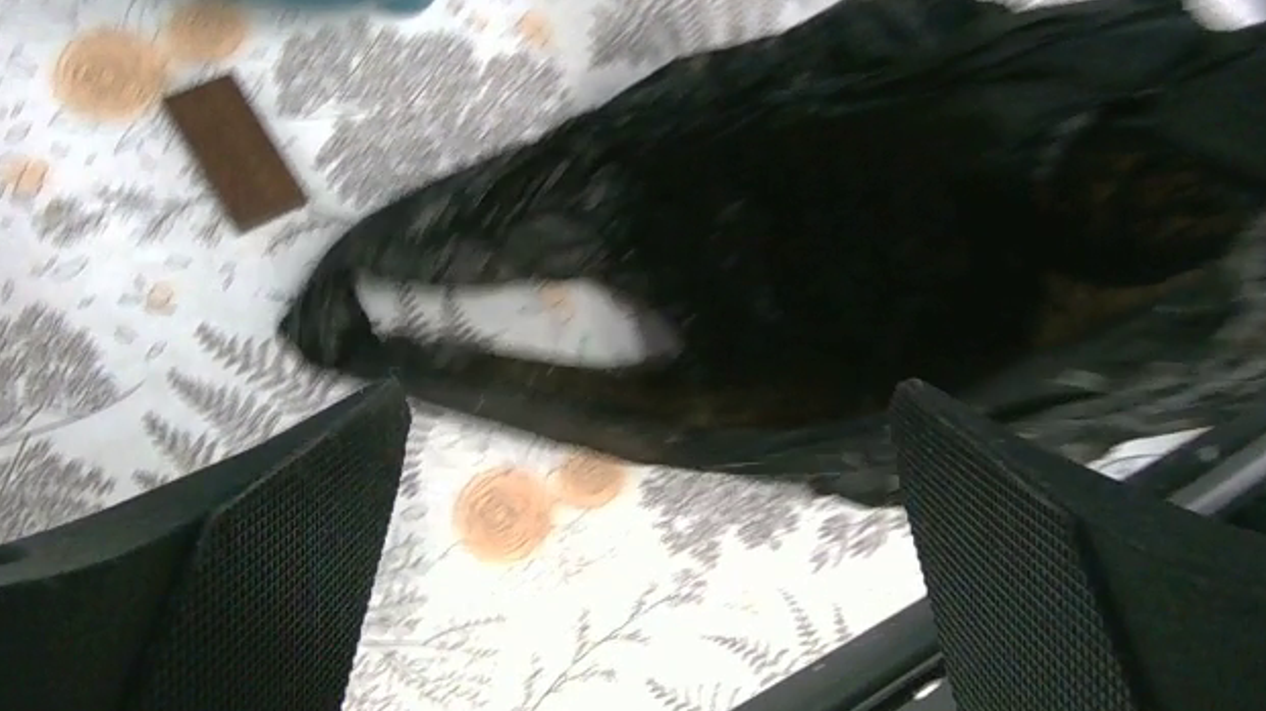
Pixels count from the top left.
Prompt: What would you say the width of the small brown block is? In mm, please. Number only.
Response: 29

Prompt: What's the camera's distance to the small brown block? In mm, please. Number only.
Response: 345

